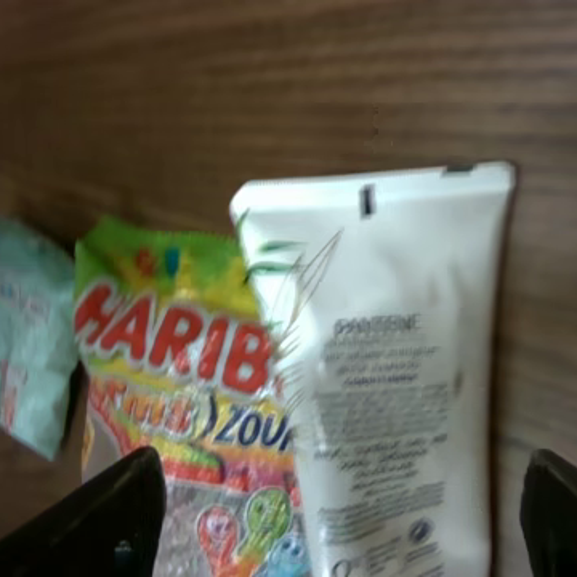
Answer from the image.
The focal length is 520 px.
In the wrist camera image, what side-to-side and up-down translation aligns the tool tip with the white tube?
=> That's 0.8cm to the right and 2.4cm up.
To center the gripper on the teal packet, go left or right?
=> Left, as far as I can tell.
Would moving the gripper 4cm in its pointing direction leave it still before the white tube?
=> Yes.
How far is the teal packet beyond where the jaws currently end, along the gripper axis?
=> 12.3cm.
